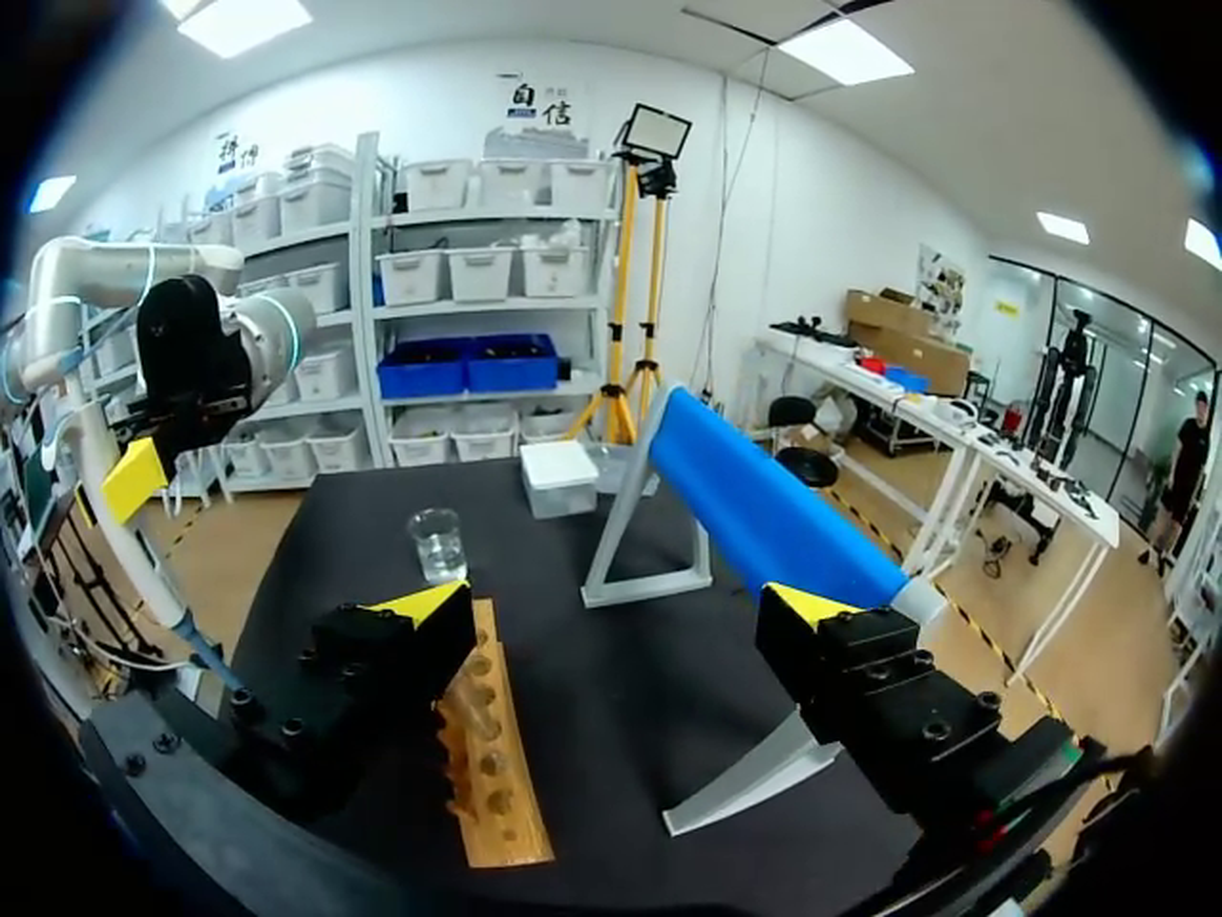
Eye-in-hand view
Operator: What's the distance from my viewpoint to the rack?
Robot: about 20.8 cm
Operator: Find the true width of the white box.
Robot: about 11.1 cm
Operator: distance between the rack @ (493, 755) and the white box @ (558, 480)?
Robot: about 41.7 cm
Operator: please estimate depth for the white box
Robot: about 59.1 cm
